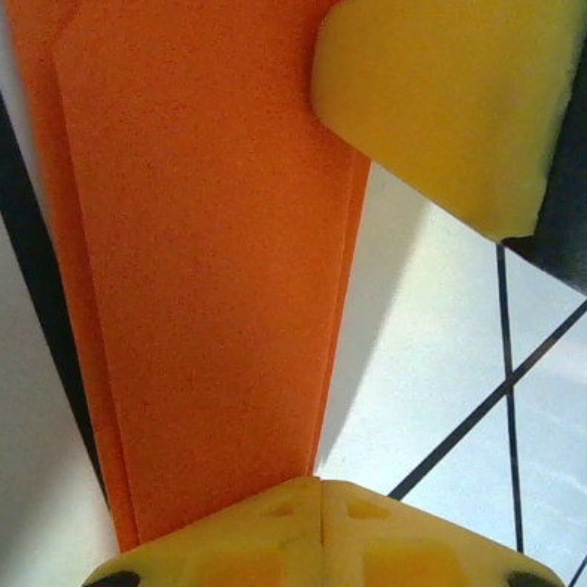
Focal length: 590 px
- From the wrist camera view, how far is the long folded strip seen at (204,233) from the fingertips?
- 48 millimeters in a straight line.
